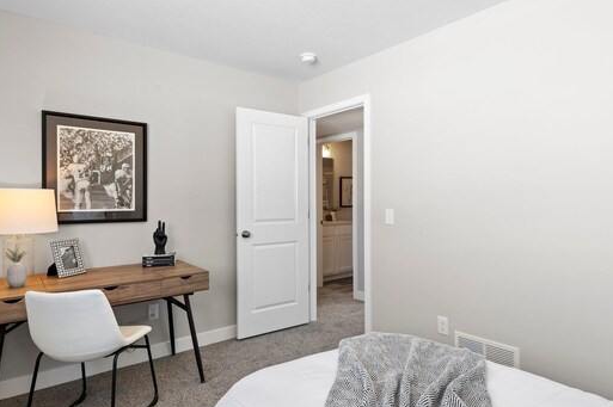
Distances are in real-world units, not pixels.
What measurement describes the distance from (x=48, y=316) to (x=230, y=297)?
5.76 ft

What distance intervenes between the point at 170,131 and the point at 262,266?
1427 millimetres

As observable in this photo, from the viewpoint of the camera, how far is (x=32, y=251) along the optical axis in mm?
2577

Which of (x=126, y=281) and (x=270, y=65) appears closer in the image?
(x=126, y=281)

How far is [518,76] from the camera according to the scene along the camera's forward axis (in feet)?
7.60

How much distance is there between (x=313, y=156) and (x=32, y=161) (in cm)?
236

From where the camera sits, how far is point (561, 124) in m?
2.15

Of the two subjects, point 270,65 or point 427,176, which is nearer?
point 427,176

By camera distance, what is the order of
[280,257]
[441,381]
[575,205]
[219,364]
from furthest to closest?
[280,257] → [219,364] → [575,205] → [441,381]

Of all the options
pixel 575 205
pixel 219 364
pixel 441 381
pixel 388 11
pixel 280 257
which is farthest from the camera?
pixel 280 257

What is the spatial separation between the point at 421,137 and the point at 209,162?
1.79 m

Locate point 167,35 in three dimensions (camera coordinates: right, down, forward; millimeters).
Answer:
(-1022, -1243, 2836)

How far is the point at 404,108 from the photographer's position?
2.98 m

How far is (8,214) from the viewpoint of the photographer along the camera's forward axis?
216 centimetres

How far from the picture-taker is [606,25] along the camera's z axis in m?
1.98

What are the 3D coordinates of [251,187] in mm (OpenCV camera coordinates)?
(-496, -142, 3500)

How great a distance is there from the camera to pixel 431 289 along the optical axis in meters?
2.80

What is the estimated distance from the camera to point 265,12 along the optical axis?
248 centimetres

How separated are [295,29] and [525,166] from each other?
5.75ft

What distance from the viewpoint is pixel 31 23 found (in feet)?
8.43

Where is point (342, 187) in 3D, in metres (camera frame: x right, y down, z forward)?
(0.60, -0.26, 6.48)

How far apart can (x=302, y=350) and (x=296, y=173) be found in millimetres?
1602
